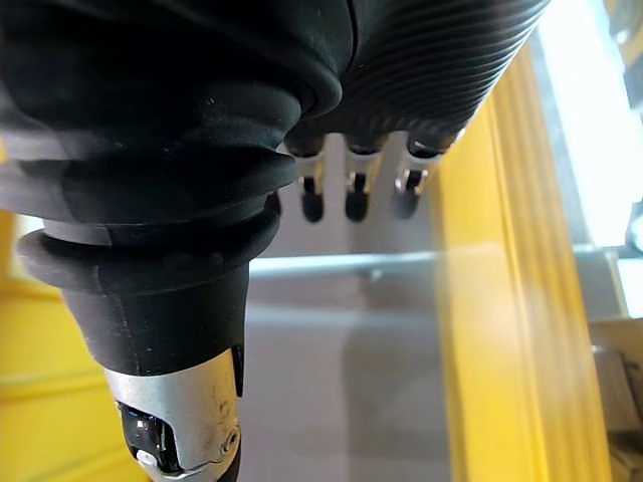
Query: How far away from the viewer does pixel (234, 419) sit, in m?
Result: 0.110 meters
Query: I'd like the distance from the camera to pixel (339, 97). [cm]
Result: 7.2 centimeters
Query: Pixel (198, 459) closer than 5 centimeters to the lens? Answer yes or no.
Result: no
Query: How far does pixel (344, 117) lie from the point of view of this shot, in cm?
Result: 9.9 centimeters
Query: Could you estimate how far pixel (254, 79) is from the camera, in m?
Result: 0.056 meters
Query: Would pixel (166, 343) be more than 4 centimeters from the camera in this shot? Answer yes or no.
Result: yes
